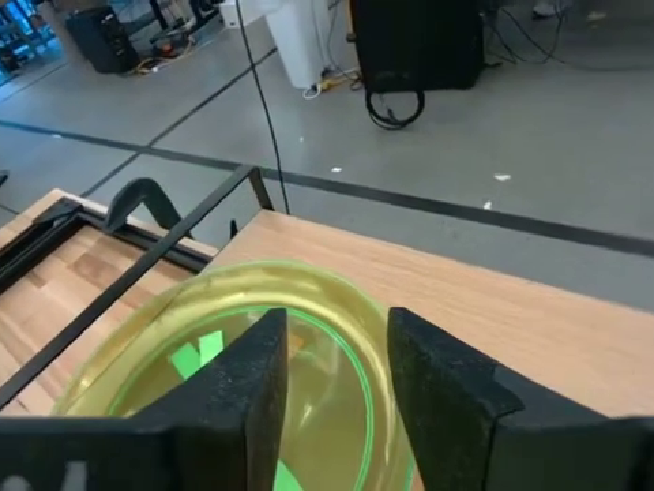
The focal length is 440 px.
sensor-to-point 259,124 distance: 8.9 ft
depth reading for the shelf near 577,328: 0.6 ft
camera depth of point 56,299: 1.7 ft
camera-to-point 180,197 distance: 7.7 ft
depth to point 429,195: 5.7 ft
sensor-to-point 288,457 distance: 0.5 ft
